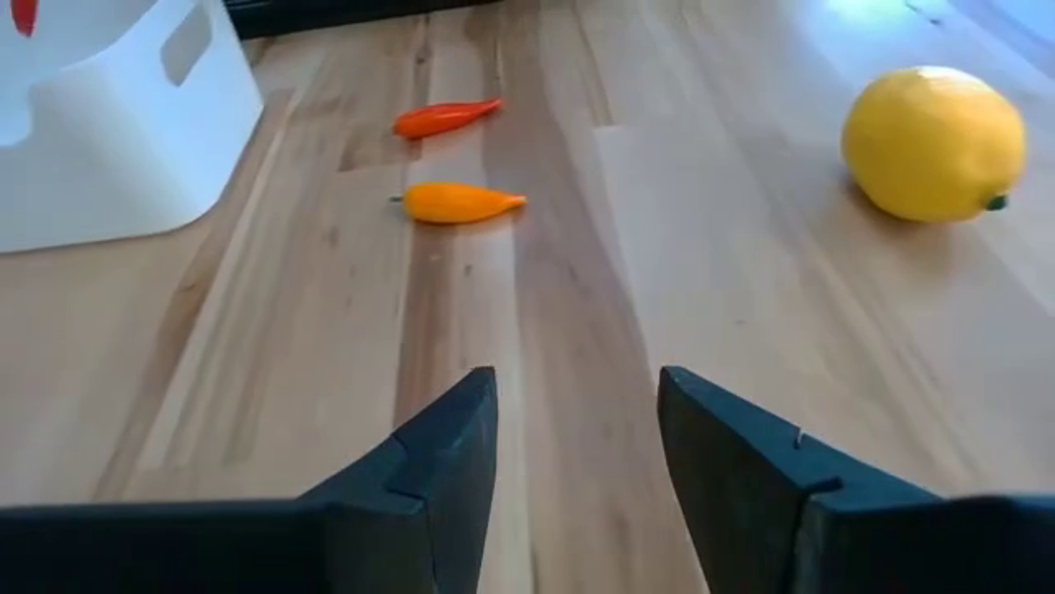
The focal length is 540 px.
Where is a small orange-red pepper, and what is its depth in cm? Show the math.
Position in the image: (431, 121)
Edge pixels: (395, 130), (501, 101)
Apparent size = sqrt((501 - 395)^2 + (130 - 101)^2) = 110 px
Real size: about 5.9 cm
Distance from the camera = focal length * real size / apparent size = 540 * 5.9 / 110 = 29.0 cm
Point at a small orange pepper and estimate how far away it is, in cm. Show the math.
Position in the image: (437, 203)
Edge pixels: (403, 203), (525, 203)
Apparent size = 525 - 403 = 122 px
Real size: about 5.4 cm
Distance from the camera = focal length * real size / apparent size = 540 * 5.4 / 122 = 23.9 cm
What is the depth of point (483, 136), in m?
0.279
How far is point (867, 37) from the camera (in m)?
0.301
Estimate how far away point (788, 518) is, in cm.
6.2
